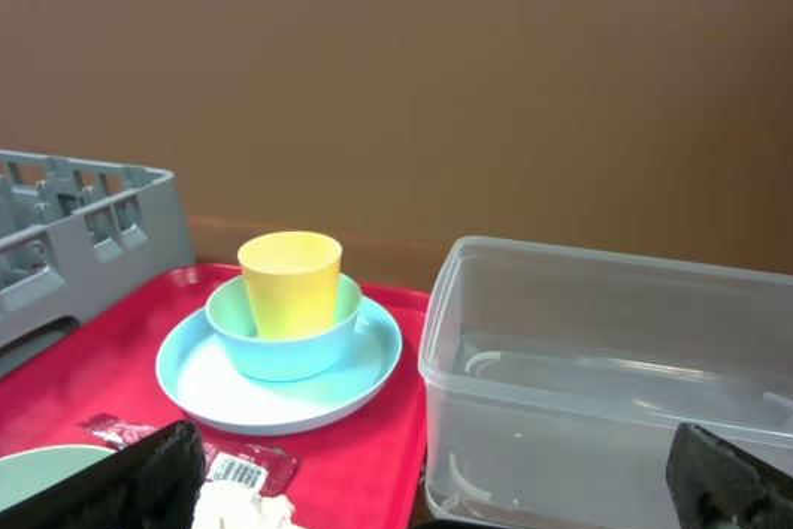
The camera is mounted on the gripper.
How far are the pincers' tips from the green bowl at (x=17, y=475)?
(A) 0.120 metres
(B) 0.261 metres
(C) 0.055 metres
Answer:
(B)
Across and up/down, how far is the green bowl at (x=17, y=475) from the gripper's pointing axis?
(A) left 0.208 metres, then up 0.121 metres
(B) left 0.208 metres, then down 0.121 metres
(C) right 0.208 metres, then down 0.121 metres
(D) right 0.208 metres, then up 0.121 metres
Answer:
(B)
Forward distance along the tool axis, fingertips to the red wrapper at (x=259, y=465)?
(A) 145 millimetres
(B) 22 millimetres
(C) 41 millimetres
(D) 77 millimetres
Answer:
(A)
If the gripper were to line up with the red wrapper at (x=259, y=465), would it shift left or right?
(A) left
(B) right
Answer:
(A)
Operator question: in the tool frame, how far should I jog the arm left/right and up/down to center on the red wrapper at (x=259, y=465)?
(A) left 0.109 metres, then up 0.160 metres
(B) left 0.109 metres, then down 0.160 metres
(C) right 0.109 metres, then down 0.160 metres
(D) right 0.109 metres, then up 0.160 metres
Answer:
(B)
